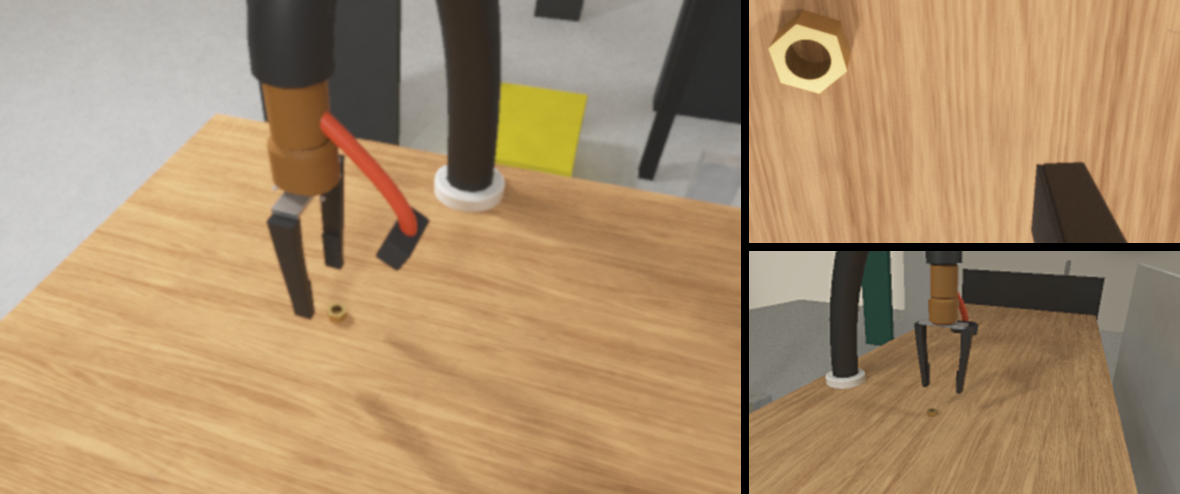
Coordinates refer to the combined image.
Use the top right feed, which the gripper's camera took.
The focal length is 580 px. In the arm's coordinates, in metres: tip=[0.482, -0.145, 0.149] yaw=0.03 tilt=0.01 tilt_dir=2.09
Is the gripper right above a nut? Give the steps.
Nut: pixel (803, 68)
Spot straight below the gripper: (896, 52)
Error right in the image ≈ -0.027 m
Error up in the image ≈ -0.002 m
Image right, in the arm's axes = (cos(yaw), sin(yaw)) = (cos(0.03), sin(0.03)) = (1.000, 0.030)
Image up, in the arm's axes = (-sin(yaw), cos(yaw)) = (-0.030, 1.000)
Move = error right * image right + error up * image up = -0.027 * (1.000, 0.030) + (-0.002) * (-0.030, 1.000) = (-0.027, -0.003) m
Goal = tip + move = (0.482, -0.145) + (-0.027, -0.003) = (0.455, -0.148) m
Distance to move = sqrt((-0.027)^2 + (-0.003)^2) = 0.027 m
Lined up (within 0.02 m)? 0.027 >= 0.02, so no
